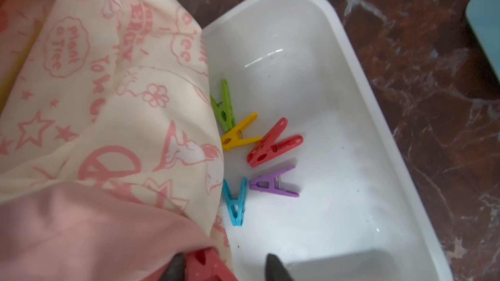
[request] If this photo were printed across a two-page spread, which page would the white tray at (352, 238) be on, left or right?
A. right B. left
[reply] A
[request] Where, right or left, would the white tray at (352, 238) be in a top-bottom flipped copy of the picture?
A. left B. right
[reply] B
